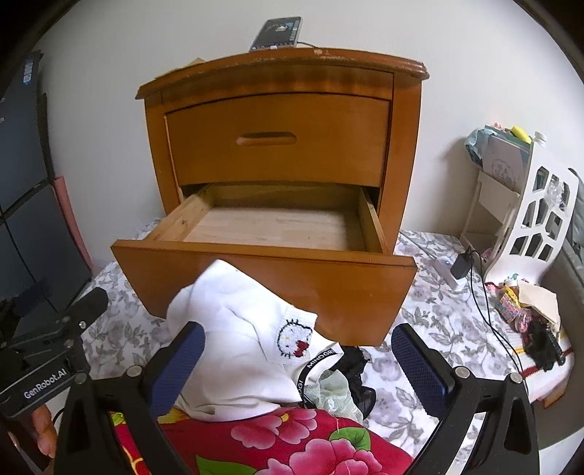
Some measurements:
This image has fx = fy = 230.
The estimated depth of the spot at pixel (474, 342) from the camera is 0.371 m.
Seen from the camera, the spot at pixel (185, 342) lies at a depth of 0.086 m.
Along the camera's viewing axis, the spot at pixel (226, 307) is 0.214 m out.
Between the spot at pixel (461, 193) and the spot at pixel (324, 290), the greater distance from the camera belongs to the spot at pixel (461, 193).
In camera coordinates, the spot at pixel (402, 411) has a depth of 0.291 m.
